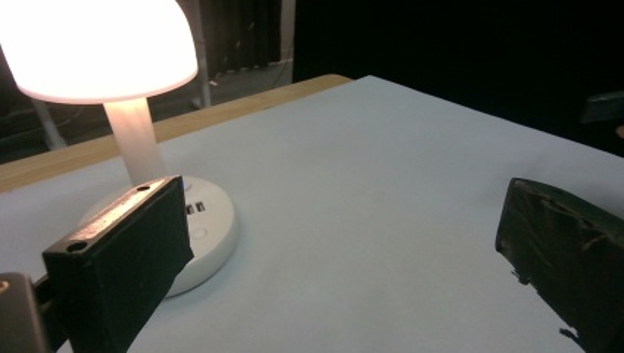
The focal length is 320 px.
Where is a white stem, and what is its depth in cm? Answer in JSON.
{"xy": [128, 112], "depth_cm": 18.7}
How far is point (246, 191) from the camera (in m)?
0.328
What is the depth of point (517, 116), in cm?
80.1
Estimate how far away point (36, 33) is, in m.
0.142
